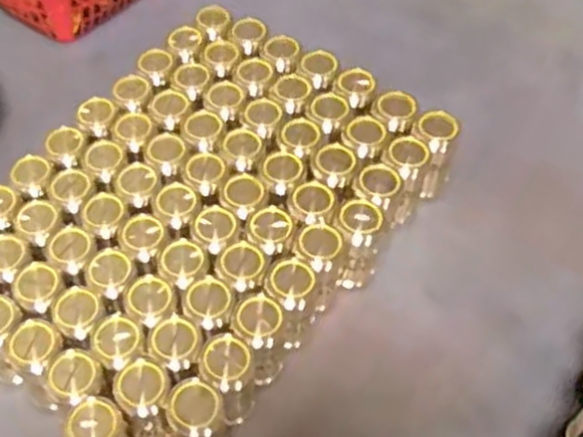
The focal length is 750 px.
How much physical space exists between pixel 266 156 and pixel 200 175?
0.046 metres

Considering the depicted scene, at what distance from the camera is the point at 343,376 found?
485 millimetres

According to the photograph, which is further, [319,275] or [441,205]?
[441,205]

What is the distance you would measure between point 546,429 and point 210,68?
0.327 m

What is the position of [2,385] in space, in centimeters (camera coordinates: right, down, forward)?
(-18.6, 10.8, 46.3)

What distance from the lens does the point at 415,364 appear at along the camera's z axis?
0.492 m

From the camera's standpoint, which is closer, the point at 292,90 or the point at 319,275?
the point at 319,275

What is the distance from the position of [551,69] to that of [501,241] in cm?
18.2

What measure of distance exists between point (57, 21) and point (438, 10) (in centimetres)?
33.4

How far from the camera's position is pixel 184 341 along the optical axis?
1.389 feet

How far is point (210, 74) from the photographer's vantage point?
553mm

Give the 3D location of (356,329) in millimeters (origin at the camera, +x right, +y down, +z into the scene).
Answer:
(40, 74, 504)

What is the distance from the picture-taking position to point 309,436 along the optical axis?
46.1cm

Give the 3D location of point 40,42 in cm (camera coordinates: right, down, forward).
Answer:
(-22.4, -15.6, 64.6)

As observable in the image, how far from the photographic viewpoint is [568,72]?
64.7 centimetres

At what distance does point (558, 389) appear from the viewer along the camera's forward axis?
480mm

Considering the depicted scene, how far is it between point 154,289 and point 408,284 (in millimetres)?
178

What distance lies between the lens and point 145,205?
485 millimetres

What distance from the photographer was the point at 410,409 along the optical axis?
18.70 inches

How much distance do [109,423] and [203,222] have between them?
0.452 feet
